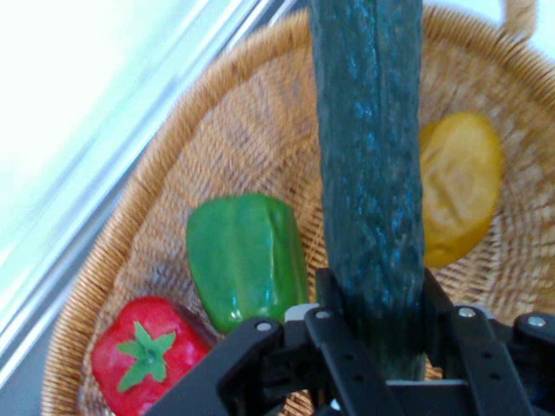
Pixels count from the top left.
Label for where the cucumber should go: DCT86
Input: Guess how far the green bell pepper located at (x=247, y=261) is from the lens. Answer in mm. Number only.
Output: 300
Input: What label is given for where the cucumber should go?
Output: The cucumber should go to DCT86.
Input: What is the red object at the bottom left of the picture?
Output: A red vegetable with a green, star-shaped top
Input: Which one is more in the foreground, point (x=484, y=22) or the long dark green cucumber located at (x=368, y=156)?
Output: long dark green cucumber located at (x=368, y=156)
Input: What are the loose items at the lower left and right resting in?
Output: A woven wicker basket
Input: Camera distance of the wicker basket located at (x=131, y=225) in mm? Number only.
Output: 332
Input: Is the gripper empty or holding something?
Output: The gripper is holding a long, dark green cucumber.
